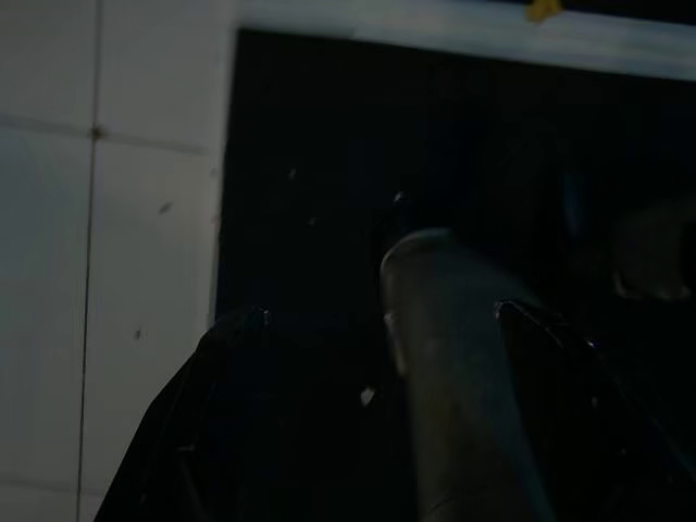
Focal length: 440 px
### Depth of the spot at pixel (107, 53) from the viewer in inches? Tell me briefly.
23.3 inches, roughly.

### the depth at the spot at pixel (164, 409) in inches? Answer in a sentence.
The spot at pixel (164, 409) sits about 2.7 inches away.

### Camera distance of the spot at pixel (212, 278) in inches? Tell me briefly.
Looks like 24.4 inches.

